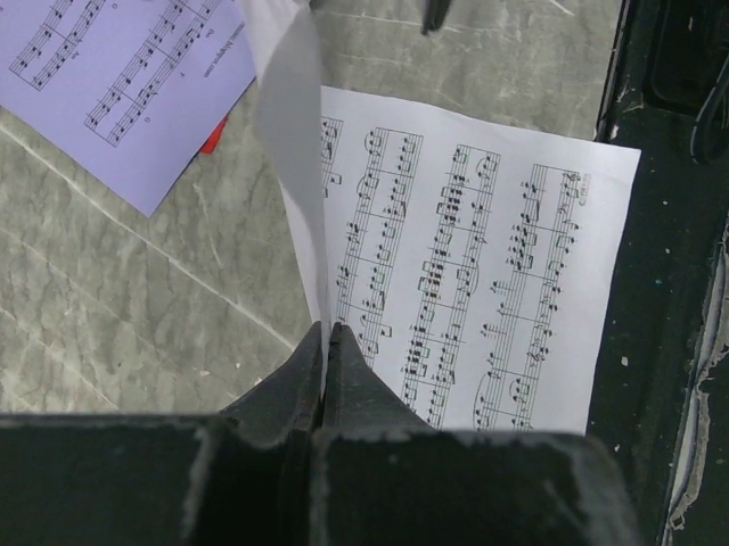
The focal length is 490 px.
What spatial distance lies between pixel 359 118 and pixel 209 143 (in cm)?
8.0

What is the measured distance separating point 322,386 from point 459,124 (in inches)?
7.62

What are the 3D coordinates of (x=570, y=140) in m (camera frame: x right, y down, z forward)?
(0.104, -0.067, 0.251)

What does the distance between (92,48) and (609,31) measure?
0.894 ft

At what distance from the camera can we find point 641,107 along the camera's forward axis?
0.250 metres

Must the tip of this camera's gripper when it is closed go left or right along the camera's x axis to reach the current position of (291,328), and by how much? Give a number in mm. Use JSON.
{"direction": "left", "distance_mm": 28}

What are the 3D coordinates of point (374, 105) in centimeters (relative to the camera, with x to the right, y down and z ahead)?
(0.5, -8.7, 25.6)

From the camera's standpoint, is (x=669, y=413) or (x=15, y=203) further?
(x=15, y=203)

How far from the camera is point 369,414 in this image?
0.080 meters

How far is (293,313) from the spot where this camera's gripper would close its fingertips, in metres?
0.101

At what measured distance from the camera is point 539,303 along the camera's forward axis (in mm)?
244

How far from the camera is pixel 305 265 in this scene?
252mm

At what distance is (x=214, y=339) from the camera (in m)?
0.247

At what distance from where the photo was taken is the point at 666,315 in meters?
0.240

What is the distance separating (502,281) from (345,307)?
0.079m

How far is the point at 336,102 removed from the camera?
10.09 inches

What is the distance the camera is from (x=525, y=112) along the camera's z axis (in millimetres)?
254

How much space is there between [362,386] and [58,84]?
0.260 metres

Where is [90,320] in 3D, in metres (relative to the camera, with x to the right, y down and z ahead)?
(-0.141, 0.024, 0.249)

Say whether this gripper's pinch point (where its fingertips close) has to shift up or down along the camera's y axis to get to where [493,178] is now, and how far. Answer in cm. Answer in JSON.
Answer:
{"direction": "up", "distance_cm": 6.6}

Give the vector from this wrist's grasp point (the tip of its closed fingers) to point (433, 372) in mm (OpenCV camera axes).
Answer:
(43, 31, 93)

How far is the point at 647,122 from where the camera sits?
0.820ft

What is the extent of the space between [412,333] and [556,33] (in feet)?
0.568
